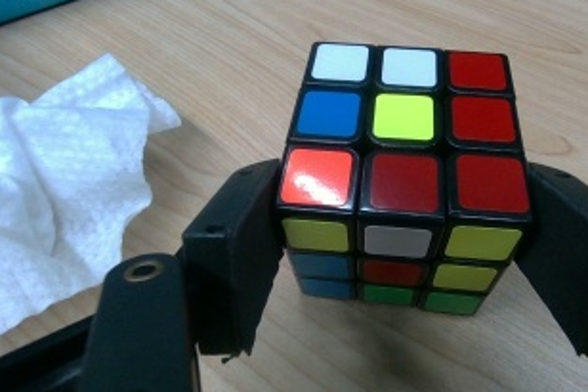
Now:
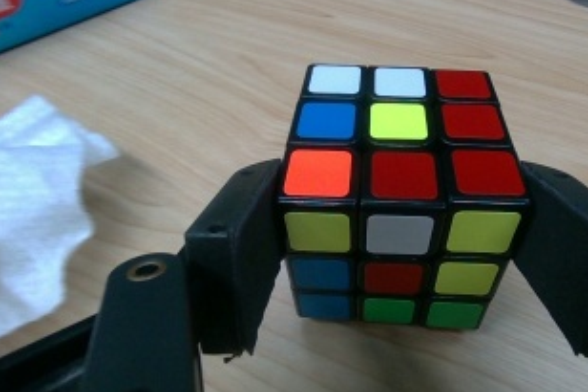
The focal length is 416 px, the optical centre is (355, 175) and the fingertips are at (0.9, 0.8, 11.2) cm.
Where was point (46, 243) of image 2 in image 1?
[108, 207]
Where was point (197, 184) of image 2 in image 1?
[253, 157]
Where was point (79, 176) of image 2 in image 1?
[143, 145]
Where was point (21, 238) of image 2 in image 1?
[87, 199]
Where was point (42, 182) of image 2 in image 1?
[109, 148]
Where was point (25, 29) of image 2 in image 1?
out of view
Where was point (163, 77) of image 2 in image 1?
[228, 40]
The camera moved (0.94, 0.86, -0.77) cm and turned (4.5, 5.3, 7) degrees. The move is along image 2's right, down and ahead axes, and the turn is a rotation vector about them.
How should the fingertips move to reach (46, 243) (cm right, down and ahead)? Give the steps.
Same point in image 1: (108, 207)
Lens distortion: small
With the camera's turn undone = (108, 207) rotated by (-4.5, -5.3, -7) degrees = (58, 278)
Disparity in y = 278 - 243 = 35 px
Pixels from centre = 278 - 175 = 103 px
Depth = (focal length · move down - pixels from centre · move ahead) / disparity = (416 · 0.86 - 103 · (-0.77)) / 35 = (357.76 - (-79.31)) / 35 = 437.07 / 35 = 12.5 cm
Right of the camera = (x - centre x) · depth / focal length = (46 - 355) · 12.5 / 416 = -9.3 cm
Down from the camera = (y - centre y) · depth / focal length = (243 - 175) · 12.5 / 416 = 2.0 cm
From the fingertips = (right, down, depth) - fingertips = (-9.3, 2.0, 12.5) - (0.9, 0.8, 11.2) = (-10.2, 1.2, 1.3) cm
Is that point where the fingertips would close? no
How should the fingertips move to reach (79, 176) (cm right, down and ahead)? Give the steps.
Same point in image 1: (143, 145)
Lens distortion: small
With the camera's turn undone = (143, 145) rotated by (-4.5, -5.3, -7) degrees = (92, 207)
Disparity in y = 207 - 176 = 31 px
Pixels from centre = 207 - 175 = 32 px
Depth = (focal length · move down - pixels from centre · move ahead) / disparity = (416 · 0.86 - 32 · (-0.77)) / 31 = (357.76 - (-24.64)) / 31 = 382.4 / 31 = 12.3 cm
Right of the camera = (x - centre x) · depth / focal length = (79 - 355) · 12.3 / 416 = -8.2 cm
Down from the camera = (y - centre y) · depth / focal length = (176 - 175) · 12.3 / 416 = 0.0 cm
From the fingertips = (right, down, depth) - fingertips = (-8.2, 0.0, 12.3) - (0.9, 0.8, 11.2) = (-9.1, -0.8, 1.1) cm
Is that point where the fingertips would close? no
